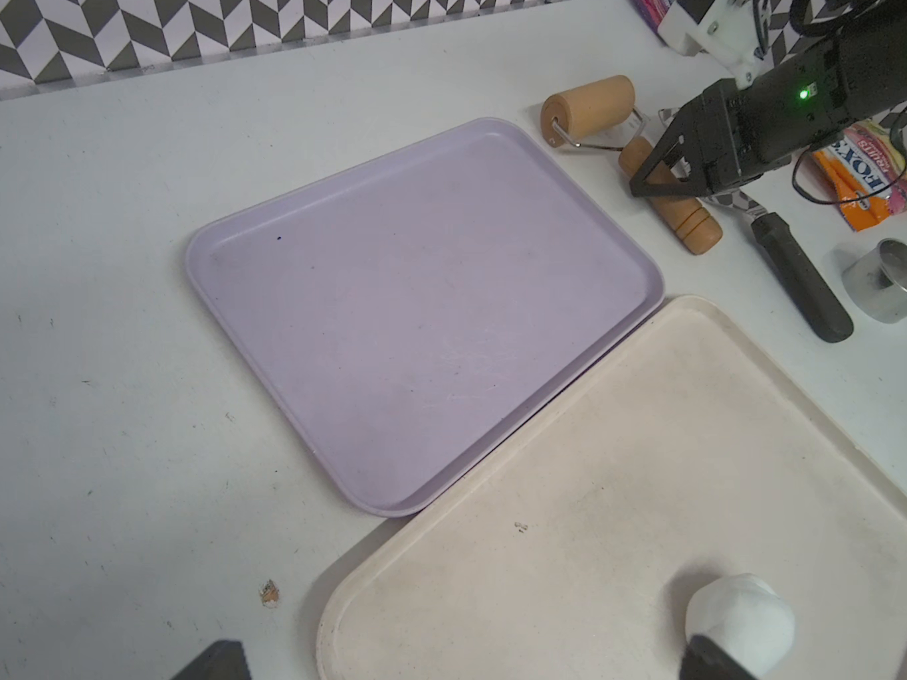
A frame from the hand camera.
Tell me the distance from the camera to the dough at (739, 620).
=> 24.6 cm
Do I correct left or right to get aligned with the dough at (739, 620)?
=> right
